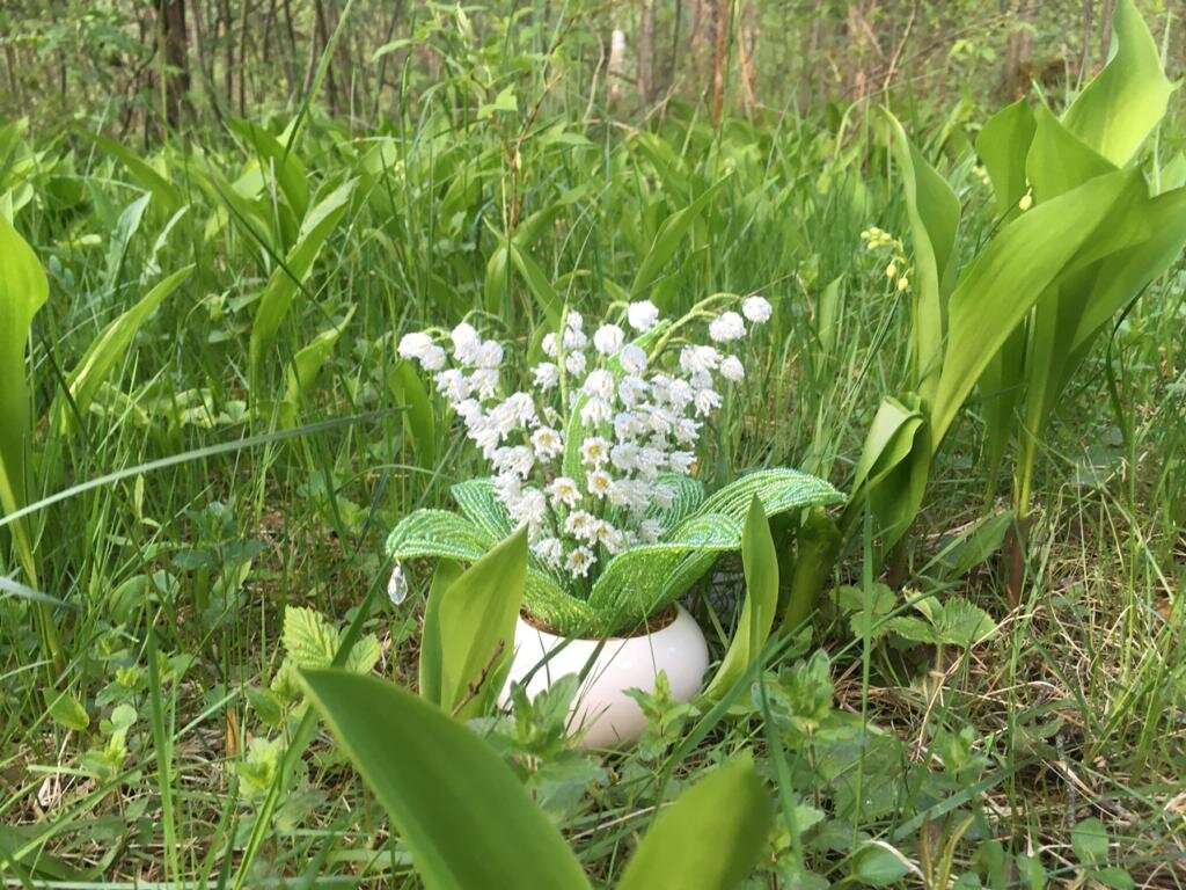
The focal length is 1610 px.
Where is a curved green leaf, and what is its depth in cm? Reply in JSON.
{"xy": [927, 255], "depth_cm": 82.6}
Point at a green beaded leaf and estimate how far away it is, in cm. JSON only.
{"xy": [695, 545], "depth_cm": 73.5}
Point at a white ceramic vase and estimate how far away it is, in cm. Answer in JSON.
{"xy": [612, 675], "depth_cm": 74.7}
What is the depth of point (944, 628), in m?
0.772
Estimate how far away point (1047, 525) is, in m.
0.911
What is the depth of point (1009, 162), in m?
0.879
